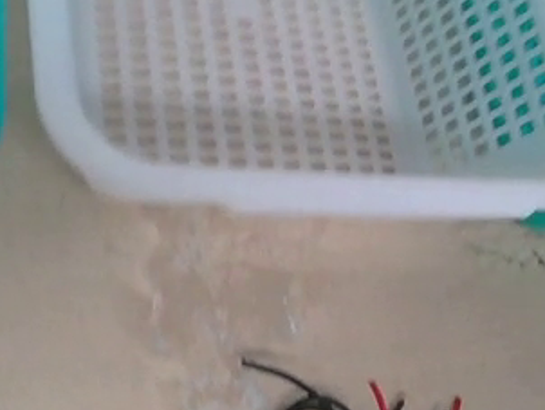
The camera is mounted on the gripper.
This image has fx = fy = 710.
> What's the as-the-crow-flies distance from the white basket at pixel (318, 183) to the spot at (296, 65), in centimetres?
16.7cm
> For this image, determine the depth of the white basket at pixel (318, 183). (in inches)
10.0in
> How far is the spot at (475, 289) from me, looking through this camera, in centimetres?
41.2cm
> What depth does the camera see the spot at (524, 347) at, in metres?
0.413m
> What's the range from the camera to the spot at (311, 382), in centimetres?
34.5cm
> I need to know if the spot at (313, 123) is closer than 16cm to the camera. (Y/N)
N
